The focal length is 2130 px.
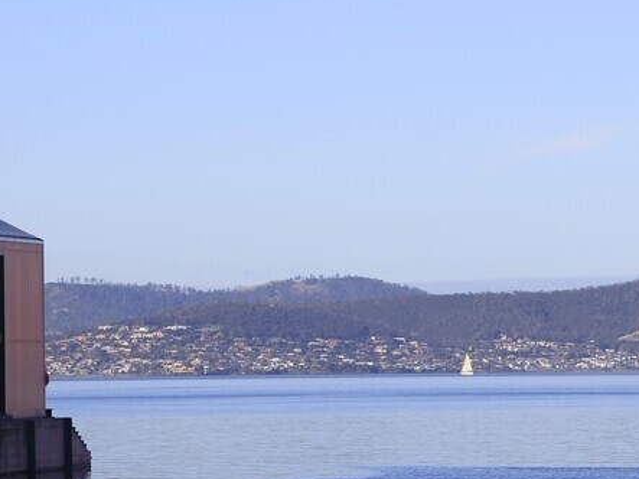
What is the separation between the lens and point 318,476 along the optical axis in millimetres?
76031

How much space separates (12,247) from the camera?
72.3 meters

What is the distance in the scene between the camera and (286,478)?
246 ft

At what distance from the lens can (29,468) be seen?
234 feet

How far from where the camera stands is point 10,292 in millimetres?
72234

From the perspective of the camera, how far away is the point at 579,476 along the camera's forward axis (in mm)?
74628

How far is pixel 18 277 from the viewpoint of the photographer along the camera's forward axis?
239ft

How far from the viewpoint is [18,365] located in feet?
238

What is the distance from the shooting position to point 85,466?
7796 cm
